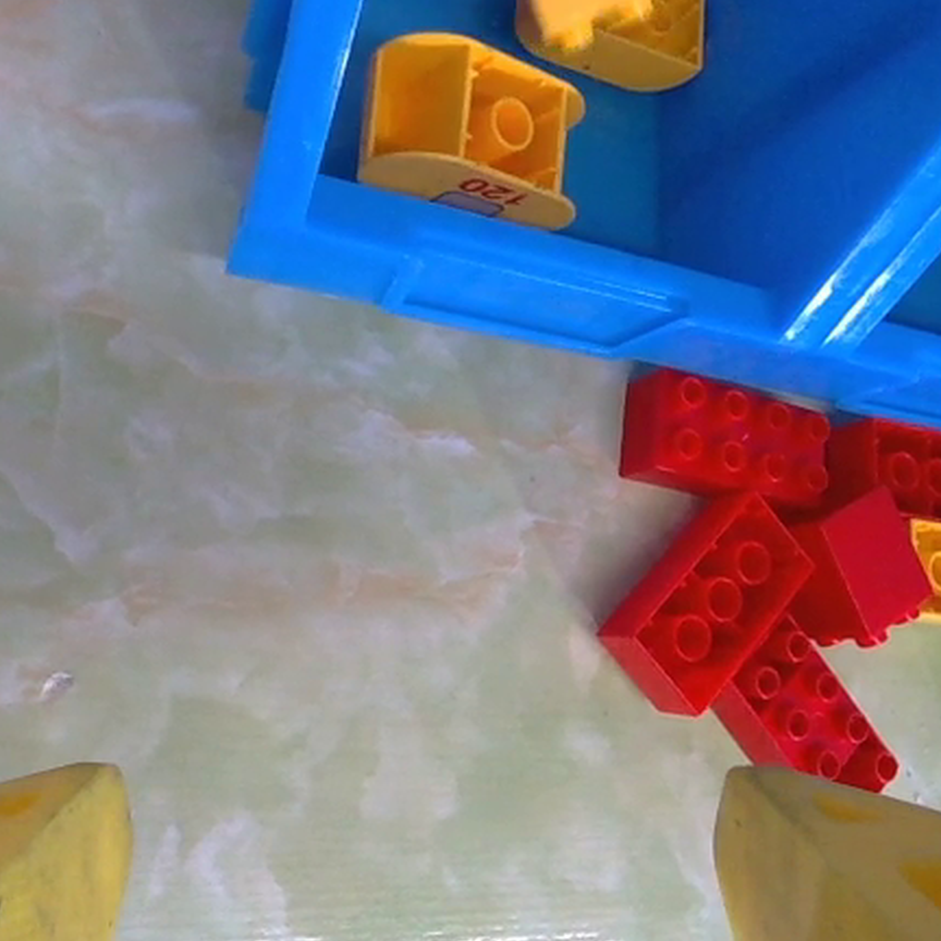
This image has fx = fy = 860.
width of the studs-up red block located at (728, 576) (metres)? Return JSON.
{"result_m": 0.037}
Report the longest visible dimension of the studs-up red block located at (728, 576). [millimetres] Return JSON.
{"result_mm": 67}
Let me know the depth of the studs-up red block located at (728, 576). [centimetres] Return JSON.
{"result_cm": 25.4}
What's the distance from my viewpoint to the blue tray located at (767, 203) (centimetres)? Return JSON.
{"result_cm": 23.6}
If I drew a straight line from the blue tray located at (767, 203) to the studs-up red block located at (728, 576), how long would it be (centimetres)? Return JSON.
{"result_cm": 10.7}
